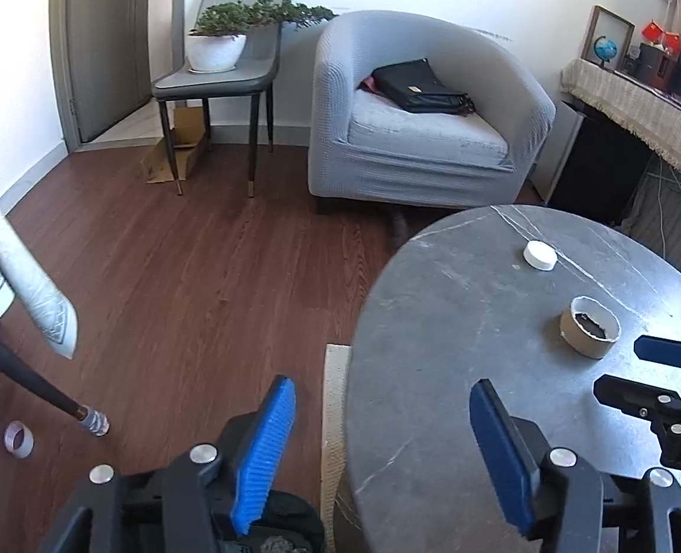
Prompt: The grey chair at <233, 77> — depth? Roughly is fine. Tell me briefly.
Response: The grey chair at <233, 77> sits 102cm from the camera.

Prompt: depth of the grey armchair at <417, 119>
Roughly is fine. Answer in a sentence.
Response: By my estimate, the grey armchair at <417, 119> is 97cm from the camera.

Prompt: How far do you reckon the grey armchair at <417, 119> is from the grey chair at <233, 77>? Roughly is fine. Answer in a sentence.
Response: From the grey armchair at <417, 119> to the grey chair at <233, 77> it is 61cm.

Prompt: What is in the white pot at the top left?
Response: It is a green leafy plant.

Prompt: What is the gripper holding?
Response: Nothing

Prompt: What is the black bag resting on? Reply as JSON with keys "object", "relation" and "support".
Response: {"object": "black bag", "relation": "on", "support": "armchair"}

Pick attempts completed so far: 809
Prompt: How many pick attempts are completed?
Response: 809 pick attempts

